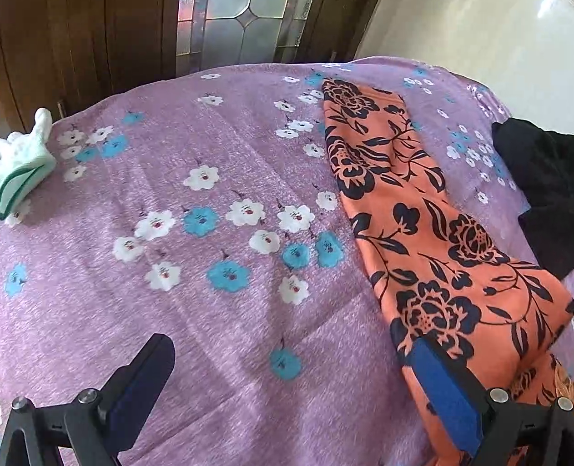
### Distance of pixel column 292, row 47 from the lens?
69.1 cm

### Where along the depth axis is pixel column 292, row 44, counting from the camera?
67.9 cm

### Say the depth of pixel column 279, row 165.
22.3 cm

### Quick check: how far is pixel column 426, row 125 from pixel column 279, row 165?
25.4 cm

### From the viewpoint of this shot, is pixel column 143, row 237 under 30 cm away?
yes

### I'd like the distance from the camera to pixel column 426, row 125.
34.0 cm

